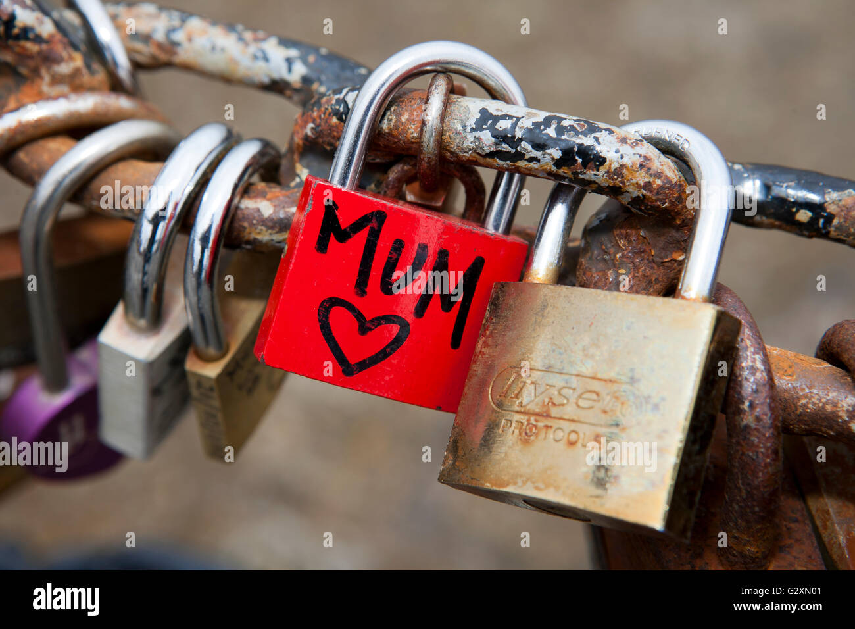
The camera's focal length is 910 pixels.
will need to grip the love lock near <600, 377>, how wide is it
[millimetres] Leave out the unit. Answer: 40
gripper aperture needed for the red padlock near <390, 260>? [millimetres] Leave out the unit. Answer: 41
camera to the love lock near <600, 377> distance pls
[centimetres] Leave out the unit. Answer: 14.5
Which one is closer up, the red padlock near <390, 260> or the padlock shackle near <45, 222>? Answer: red padlock
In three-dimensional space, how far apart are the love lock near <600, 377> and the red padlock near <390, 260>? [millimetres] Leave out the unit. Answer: 42
